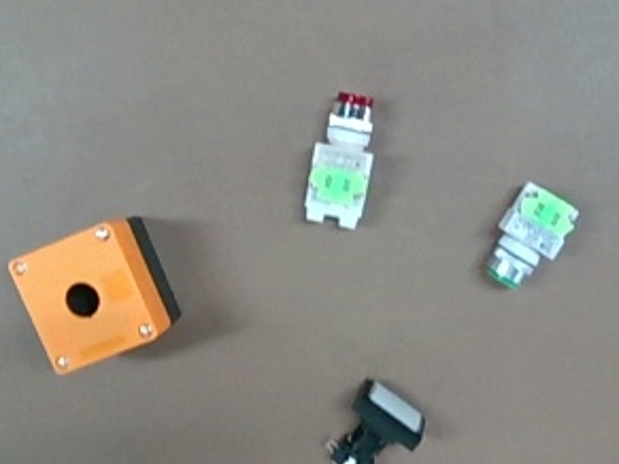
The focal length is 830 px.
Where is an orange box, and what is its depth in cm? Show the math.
Position in the image: (98, 299)
Edges: (33, 321), (160, 267)
Size in the image = √((160 - 33)² + (321 - 267)²) = 138 px
True size ≈ 8.6 cm
Depth = focal length · true size / size in the image = 830 · 8.6 / 138 = 51.7 cm
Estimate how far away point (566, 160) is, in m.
0.534
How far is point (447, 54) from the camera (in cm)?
52.7
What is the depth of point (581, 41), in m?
0.520
